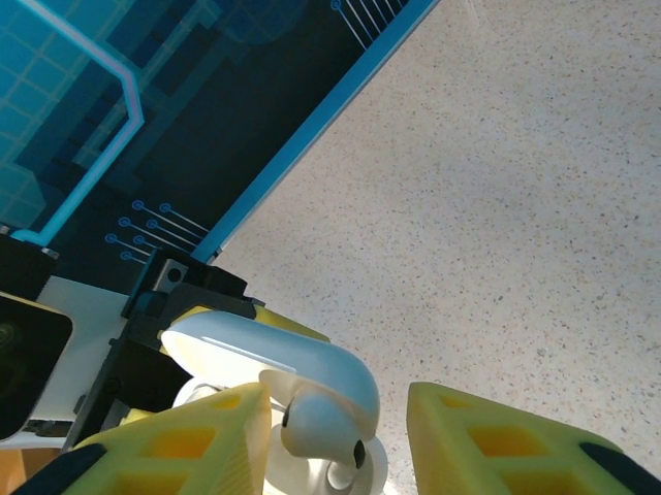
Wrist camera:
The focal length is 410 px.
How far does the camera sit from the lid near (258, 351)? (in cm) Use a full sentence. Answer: The lid near (258, 351) is at a depth of 10.2 centimetres.
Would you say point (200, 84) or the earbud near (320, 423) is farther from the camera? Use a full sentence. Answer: In this photo, of point (200, 84) and the earbud near (320, 423), the more distant one is point (200, 84).
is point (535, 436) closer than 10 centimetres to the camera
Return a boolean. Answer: True
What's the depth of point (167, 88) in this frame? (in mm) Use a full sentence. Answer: Relative to the camera, point (167, 88) sits at a depth of 577 millimetres.
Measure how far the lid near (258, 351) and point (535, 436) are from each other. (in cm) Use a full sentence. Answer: The straight-line distance between the lid near (258, 351) and point (535, 436) is 6.4 centimetres.
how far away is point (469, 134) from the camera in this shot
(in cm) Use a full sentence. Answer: Point (469, 134) has a depth from the camera of 50.8 centimetres.
